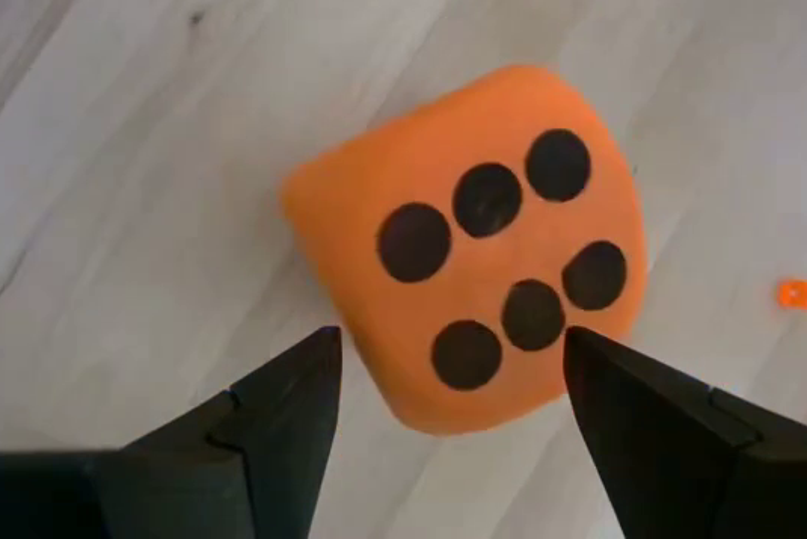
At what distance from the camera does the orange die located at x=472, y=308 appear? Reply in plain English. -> Depth: 11.1 cm.
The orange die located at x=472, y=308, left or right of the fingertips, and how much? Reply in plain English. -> Roughly 0.3 cm to the right for the orange die located at x=472, y=308.
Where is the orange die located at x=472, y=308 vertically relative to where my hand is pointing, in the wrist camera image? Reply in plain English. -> About 0.7 cm up.
